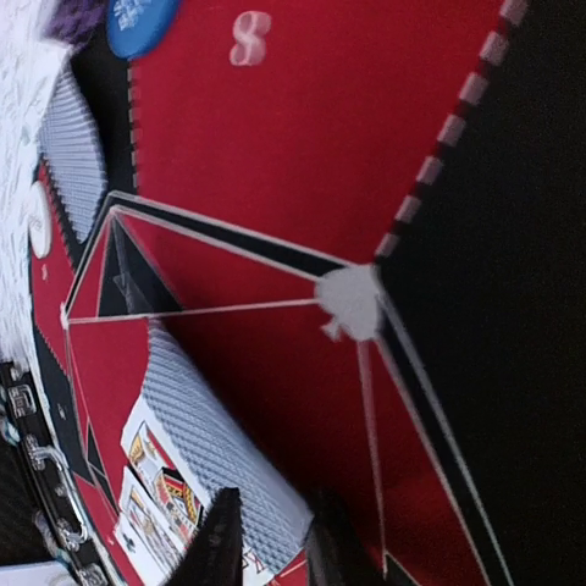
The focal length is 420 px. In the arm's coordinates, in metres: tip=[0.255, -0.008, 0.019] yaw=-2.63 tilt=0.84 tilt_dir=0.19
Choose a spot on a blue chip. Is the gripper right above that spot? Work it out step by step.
Blue chip: at (137, 23)
Where the gripper would land: (293, 491)
Error right in the picture ~ -0.060 m
Error up in the picture ~ 0.134 m
Picture right, in the arm's axes = (cos(yaw), sin(yaw)) = (cos(-2.63), sin(-2.63)) = (-0.872, -0.490)
Picture up, in the arm's axes = (-sin(yaw), cos(yaw)) = (0.490, -0.872)
Move = error right * picture right + error up * picture up = -0.060 * (-0.872, -0.490) + 0.134 * (0.490, -0.872) = (0.118, -0.087) m
Target = tip + move = (0.255, -0.008) + (0.118, -0.087) = (0.373, -0.095) m
Distance to move = sqrt(0.118**2 + (-0.087)**2) = 0.147 m
Lined up (within 0.02 m)? 0.147 >= 0.02, so no
